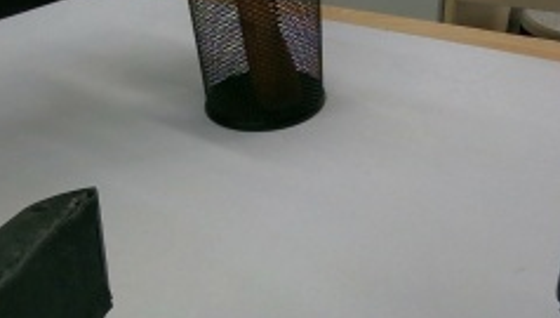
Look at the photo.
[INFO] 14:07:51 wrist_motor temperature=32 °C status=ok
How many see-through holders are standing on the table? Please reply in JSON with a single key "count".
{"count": 1}
Estimate the real-world distance between the cup at pixel <309, 45> and pixel <417, 265>. [cm] Just the number.
15.2
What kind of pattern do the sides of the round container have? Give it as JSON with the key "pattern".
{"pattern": "mesh"}
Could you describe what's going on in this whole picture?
A black mesh holder with something brownish inside stands on a pale tabletop, with its top cut off by the edge of the photo. A dark gripper finger pokes in at the lower left, and another dark bit just shows at the right edge. Behind the table is a strip of light wood and a little of the room.
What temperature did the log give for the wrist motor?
The log gave a wrist motor temperature of 32 °C.
If you measured from the camera, would the cup at pixel <309, 45> or pixel <180, 10> be closer?
cup at pixel <309, 45>
I need the depth offset of pixel <163, 1> relative to pixel <462, 151>, please. [cm] Just the number.
31.0
